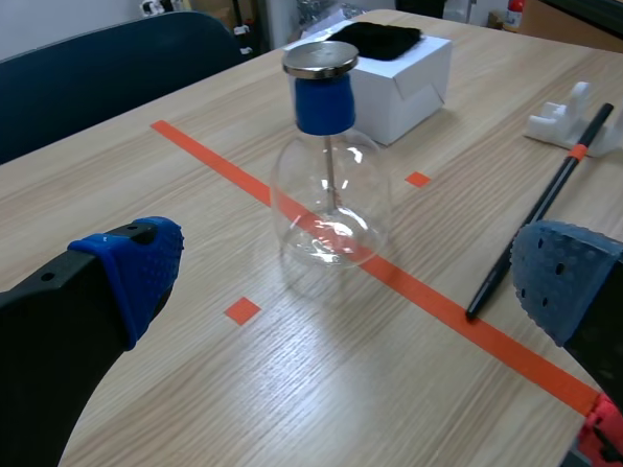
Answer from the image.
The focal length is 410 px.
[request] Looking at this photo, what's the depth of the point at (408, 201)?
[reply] about 381 mm
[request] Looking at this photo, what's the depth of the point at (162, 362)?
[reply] about 275 mm
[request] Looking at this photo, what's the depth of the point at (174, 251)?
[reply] about 109 mm
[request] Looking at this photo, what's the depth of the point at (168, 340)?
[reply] about 287 mm
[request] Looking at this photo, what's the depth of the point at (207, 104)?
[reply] about 556 mm
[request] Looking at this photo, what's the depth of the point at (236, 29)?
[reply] about 1994 mm
